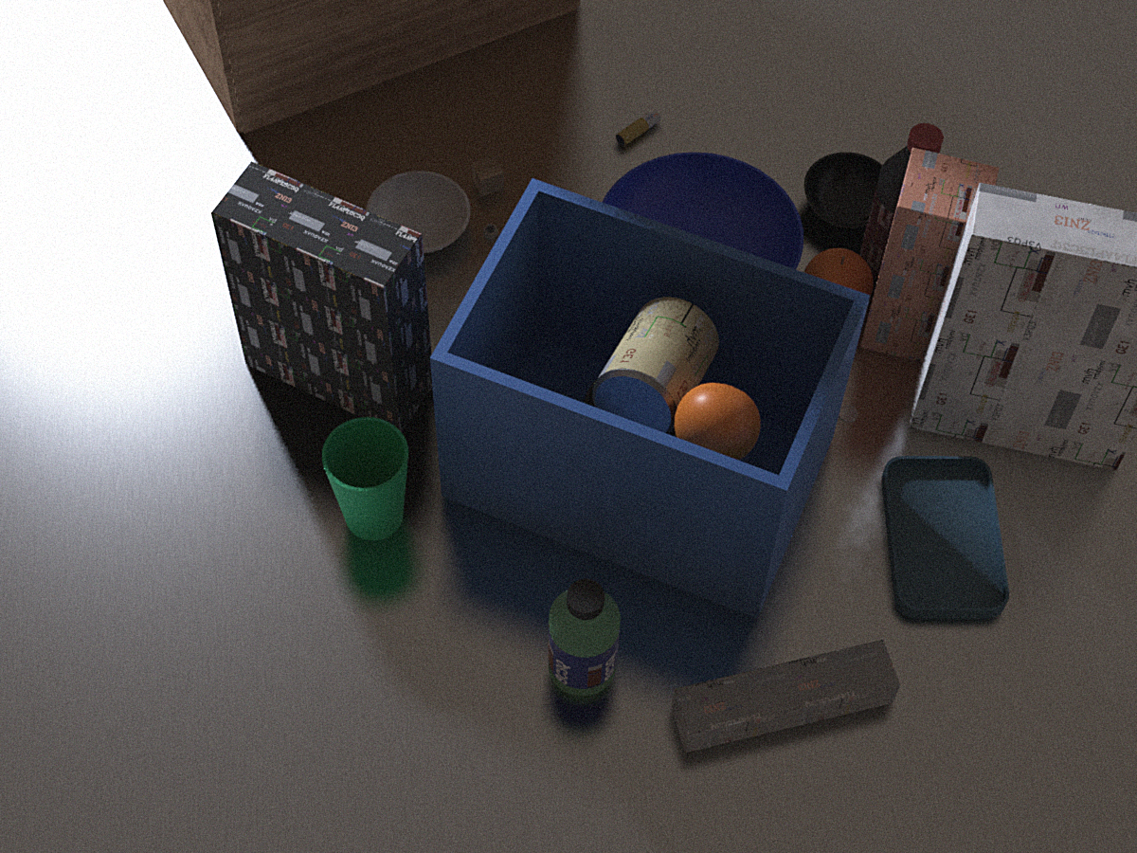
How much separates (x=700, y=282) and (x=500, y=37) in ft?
1.668

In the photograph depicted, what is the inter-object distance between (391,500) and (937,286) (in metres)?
0.516

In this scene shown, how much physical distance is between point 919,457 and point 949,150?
1.243 feet

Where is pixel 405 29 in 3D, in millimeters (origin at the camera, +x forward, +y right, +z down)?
(1875, -164, -399)

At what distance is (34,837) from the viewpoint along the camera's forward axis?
58.63 inches

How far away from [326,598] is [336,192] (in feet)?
1.466

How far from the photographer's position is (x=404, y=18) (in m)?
1.861

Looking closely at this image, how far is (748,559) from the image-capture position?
1.526 m

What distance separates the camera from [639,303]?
1638 mm

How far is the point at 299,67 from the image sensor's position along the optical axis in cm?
184.4

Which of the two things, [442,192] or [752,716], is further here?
[442,192]

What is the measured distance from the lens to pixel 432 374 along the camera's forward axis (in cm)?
149.4

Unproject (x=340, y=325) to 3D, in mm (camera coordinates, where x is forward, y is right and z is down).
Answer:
(1586, -194, -86)

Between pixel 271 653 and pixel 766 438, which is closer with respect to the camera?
pixel 271 653

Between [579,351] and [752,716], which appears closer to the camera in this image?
[752,716]

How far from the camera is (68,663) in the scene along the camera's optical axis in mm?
1569

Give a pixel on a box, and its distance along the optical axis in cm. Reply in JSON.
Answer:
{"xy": [785, 696], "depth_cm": 152.2}

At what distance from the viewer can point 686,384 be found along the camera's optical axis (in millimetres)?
1512
